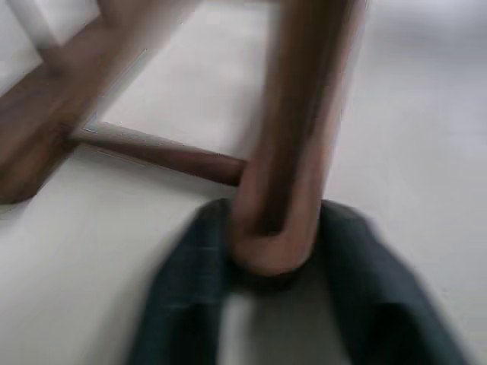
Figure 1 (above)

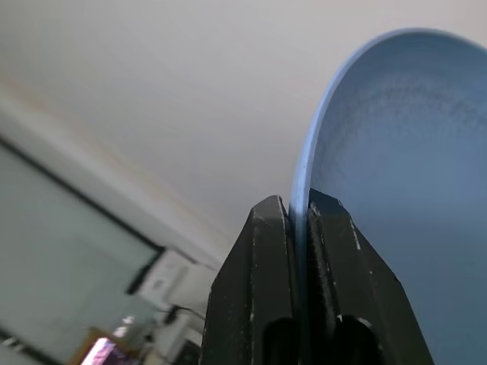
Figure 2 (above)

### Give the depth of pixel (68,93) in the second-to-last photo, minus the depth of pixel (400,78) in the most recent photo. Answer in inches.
-0.8

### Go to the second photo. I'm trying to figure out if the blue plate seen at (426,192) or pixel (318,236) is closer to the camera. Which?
pixel (318,236)

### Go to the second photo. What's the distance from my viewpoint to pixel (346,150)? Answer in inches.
5.0

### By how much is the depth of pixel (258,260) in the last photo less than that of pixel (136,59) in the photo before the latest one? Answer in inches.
3.2

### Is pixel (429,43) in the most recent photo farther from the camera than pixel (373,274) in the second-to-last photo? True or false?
True.

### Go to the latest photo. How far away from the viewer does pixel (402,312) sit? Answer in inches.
2.4

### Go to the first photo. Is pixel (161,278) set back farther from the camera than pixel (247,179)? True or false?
False.

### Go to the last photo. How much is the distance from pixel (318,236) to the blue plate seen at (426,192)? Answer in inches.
4.0

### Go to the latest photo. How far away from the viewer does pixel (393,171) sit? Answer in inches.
5.7

